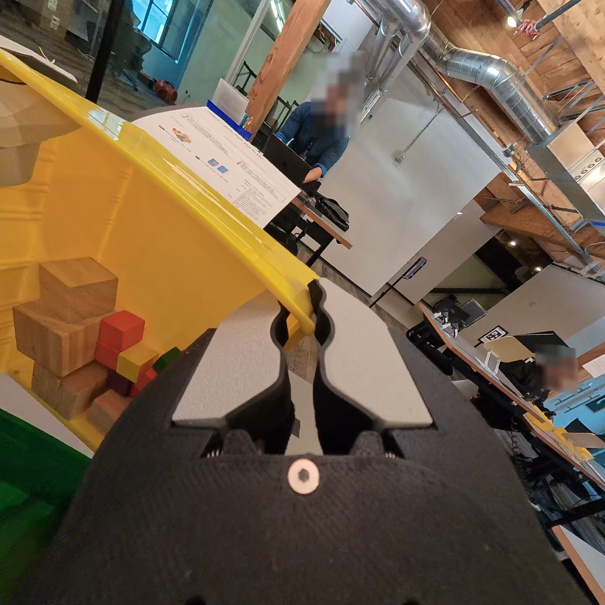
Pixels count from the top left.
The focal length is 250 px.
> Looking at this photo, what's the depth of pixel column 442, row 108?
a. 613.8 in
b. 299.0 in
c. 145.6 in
c
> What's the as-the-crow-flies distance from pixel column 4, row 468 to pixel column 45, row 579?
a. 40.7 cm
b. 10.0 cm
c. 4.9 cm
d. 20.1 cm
a
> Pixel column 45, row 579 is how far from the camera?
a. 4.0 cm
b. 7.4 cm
a
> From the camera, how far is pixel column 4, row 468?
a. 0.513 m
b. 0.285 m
b
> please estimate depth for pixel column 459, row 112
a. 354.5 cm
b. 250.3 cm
a
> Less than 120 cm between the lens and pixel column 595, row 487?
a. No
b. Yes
a
